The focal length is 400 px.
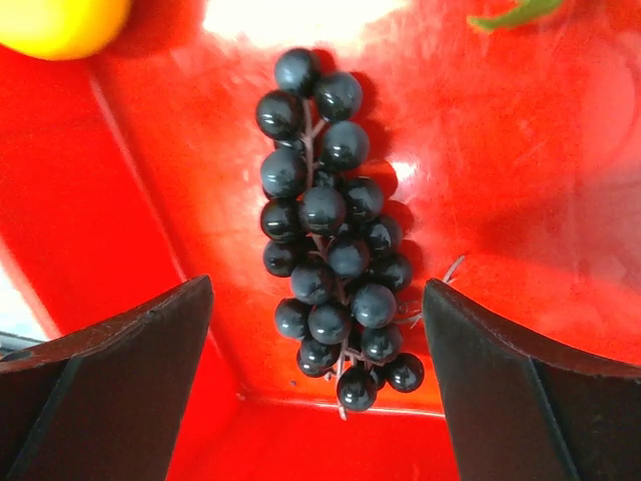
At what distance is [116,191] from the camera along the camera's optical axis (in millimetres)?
206

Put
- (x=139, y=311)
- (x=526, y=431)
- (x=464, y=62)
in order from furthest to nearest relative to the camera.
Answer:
1. (x=464, y=62)
2. (x=139, y=311)
3. (x=526, y=431)

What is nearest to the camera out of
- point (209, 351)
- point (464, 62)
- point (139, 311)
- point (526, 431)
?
point (526, 431)

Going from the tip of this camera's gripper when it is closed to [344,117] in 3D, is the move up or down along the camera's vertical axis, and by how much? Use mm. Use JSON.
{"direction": "up", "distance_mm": 63}

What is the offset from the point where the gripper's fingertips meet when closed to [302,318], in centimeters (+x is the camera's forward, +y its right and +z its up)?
(1.9, -0.6, -1.6)

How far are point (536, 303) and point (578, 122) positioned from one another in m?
0.076

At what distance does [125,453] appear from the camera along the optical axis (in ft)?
0.296

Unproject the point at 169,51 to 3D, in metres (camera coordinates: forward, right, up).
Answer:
(0.176, -0.071, 0.084)

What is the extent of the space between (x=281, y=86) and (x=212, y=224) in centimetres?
9.5

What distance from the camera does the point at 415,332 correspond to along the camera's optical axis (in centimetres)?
19.8

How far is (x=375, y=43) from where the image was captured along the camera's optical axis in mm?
144

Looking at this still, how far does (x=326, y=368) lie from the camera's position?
17.2cm

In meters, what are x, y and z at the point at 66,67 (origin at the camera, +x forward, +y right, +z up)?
(0.187, -0.126, 0.082)

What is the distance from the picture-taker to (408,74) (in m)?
0.145

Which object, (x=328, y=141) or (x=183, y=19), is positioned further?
(x=183, y=19)

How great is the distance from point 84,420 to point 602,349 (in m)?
0.187

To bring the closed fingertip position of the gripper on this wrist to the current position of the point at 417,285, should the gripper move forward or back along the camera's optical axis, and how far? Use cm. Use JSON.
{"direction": "forward", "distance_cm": 3.5}

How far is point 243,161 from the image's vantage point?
18.8cm

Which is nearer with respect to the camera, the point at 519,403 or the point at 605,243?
the point at 519,403

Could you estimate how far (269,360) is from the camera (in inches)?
9.71

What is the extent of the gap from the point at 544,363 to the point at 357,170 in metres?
0.114

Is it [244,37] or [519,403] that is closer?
[519,403]

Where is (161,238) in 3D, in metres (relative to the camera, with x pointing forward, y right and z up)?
(0.228, -0.097, 0.000)

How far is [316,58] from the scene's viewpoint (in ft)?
0.474

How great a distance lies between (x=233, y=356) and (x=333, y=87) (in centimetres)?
18.6

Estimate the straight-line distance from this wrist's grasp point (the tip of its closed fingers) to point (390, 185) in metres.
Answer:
0.054

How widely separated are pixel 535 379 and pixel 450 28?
116mm
